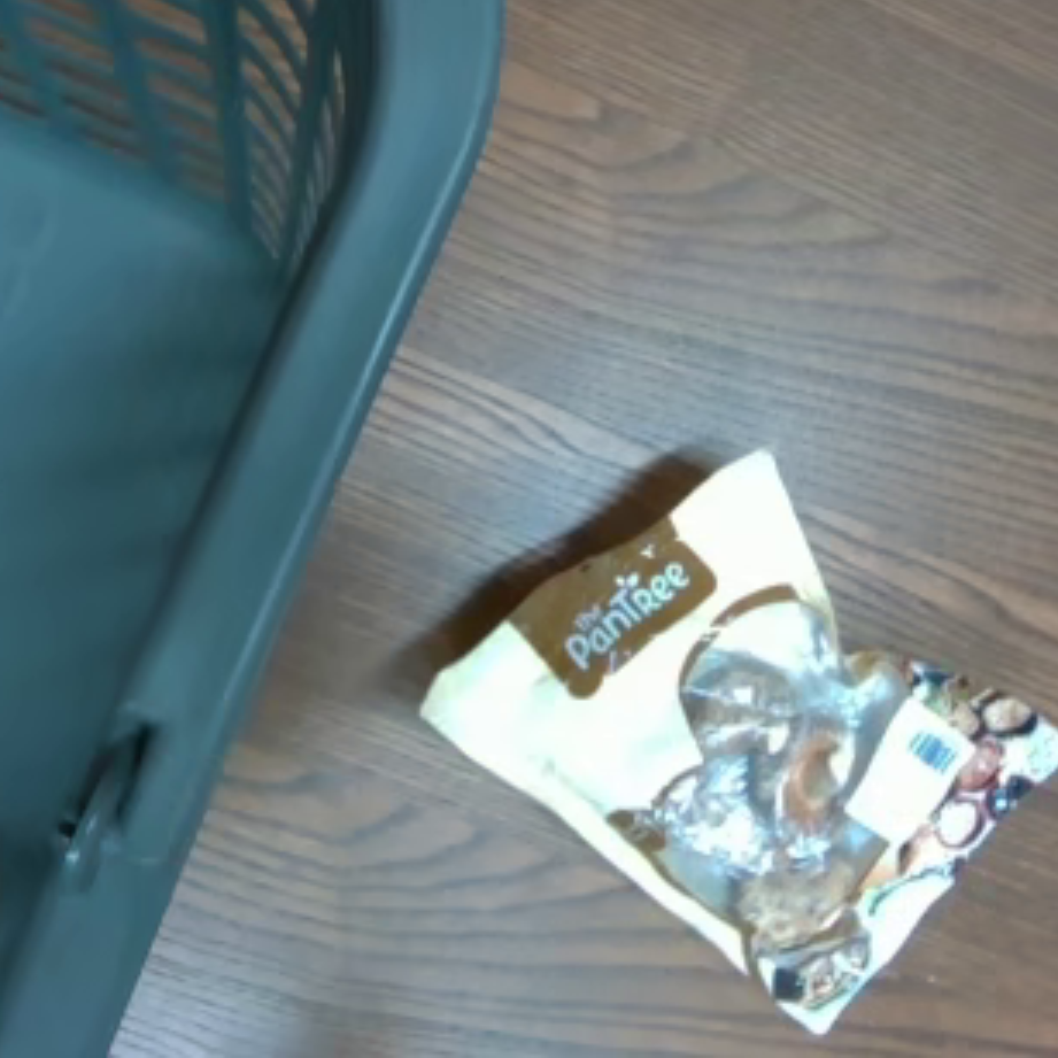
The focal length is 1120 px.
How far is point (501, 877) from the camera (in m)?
0.427
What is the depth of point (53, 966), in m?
0.152
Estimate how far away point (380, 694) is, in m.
0.424
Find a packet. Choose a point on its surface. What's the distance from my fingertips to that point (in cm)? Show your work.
Where the fingertips would meet: pixel (550, 837), depth ≈ 9.5 cm
Packet: pixel (787, 777), depth ≈ 41.6 cm
Forward = object depth − fingertip depth = 41.6 − 9.5 = 32.1 cm
Right of the fingertips ≈ 8.5 cm
Down from the fingertips ≈ 9.1 cm
Total distance = √(forward² + right² + down²) = √(32.1² + 8.5² + 9.1²) = 34.4 cm
